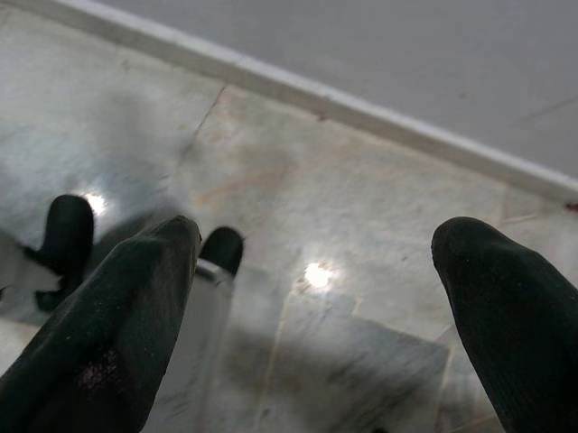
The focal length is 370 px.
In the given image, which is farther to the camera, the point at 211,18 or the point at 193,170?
the point at 193,170

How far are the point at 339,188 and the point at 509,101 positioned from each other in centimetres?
29.2

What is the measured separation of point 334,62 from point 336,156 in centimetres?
20.1

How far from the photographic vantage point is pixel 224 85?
63.1 centimetres

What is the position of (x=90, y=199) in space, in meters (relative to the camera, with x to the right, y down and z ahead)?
(-0.330, -0.020, 0.609)

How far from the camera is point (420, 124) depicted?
0.572 metres

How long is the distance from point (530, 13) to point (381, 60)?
6.38 inches

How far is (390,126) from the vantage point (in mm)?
599

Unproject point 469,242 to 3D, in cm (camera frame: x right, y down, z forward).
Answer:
(4.2, 0.7, 8.5)

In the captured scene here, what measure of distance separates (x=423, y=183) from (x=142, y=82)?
522mm

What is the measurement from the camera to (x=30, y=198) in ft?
1.967

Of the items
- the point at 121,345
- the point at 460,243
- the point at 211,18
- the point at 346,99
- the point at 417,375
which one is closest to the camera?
the point at 121,345

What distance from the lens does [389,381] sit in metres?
0.656

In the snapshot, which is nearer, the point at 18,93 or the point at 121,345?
the point at 121,345

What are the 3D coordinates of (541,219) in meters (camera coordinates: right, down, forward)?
(0.478, 0.015, 0.685)

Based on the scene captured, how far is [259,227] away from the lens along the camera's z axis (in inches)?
25.02

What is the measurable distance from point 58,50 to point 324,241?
0.551m

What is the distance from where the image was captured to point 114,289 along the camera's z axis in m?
0.063

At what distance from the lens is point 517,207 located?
68.0 centimetres

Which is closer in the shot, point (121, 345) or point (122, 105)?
point (121, 345)

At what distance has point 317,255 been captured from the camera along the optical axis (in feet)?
2.115

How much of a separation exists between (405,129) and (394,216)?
156 millimetres

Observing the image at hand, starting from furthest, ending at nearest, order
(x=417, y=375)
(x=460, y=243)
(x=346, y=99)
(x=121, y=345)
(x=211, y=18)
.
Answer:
(x=417, y=375) > (x=346, y=99) > (x=211, y=18) > (x=460, y=243) > (x=121, y=345)
